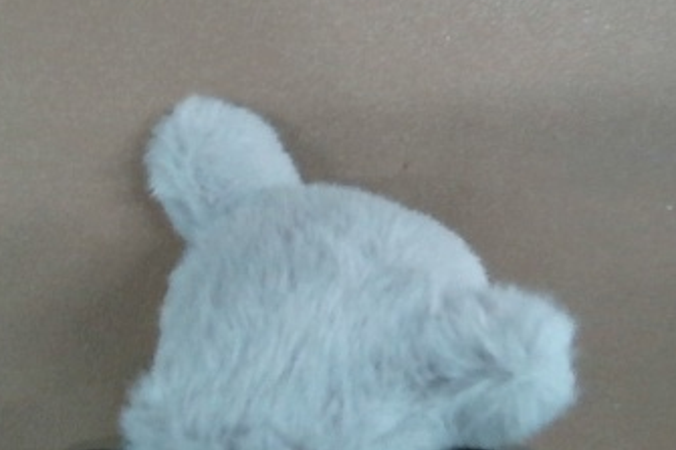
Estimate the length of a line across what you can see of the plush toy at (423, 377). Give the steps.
Actual size ≈ 6.7 cm
Edge pixels: (156, 353), (574, 392)
Size in pixels = √((574 - 156)² + (392 - 353)²) = 420 px
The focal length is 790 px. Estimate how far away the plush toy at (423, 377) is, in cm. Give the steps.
Distance from the camera = focal length · actual size / size in pixels = 790 · 6.7 / 420 = 12.6 cm
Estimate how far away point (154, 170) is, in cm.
16.8
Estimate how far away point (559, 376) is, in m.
0.12
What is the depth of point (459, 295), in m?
0.12
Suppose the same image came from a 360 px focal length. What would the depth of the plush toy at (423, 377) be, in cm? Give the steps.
Distance from the camera = focal length · actual size / size in pixels = 360 · 6.7 / 420 = 5.7 cm
